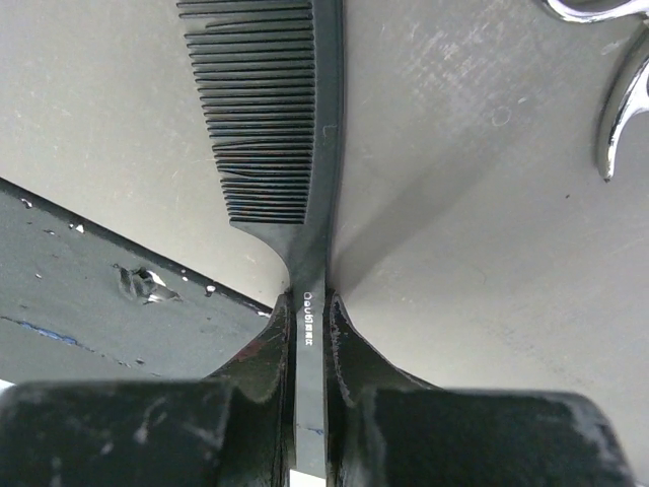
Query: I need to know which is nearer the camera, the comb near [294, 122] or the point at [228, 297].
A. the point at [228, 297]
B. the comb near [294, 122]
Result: B.
